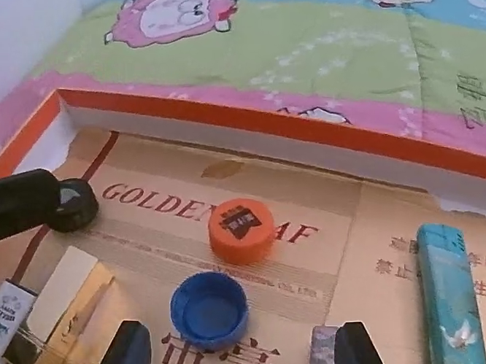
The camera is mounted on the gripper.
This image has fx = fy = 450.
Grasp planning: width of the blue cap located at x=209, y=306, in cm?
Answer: 3.2 cm.
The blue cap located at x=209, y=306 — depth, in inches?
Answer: 7.1 in.
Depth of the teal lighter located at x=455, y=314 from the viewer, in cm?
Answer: 16.3 cm.
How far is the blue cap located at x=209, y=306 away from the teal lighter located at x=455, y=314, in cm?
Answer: 10.0 cm.
